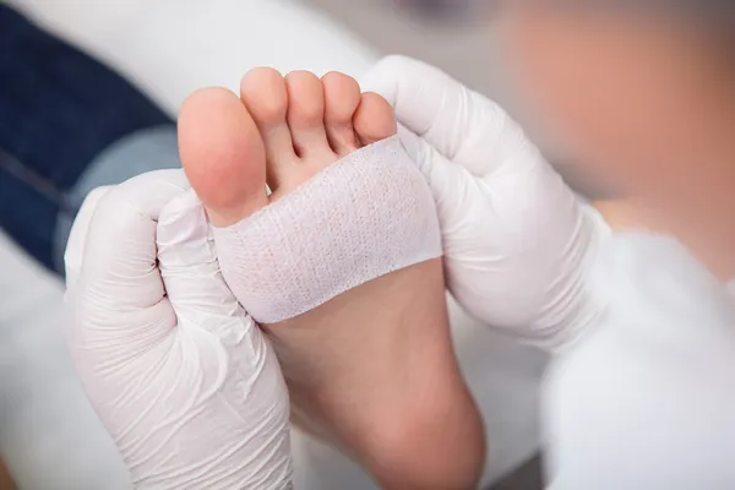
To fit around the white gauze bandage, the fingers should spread 4.5 centimetres.
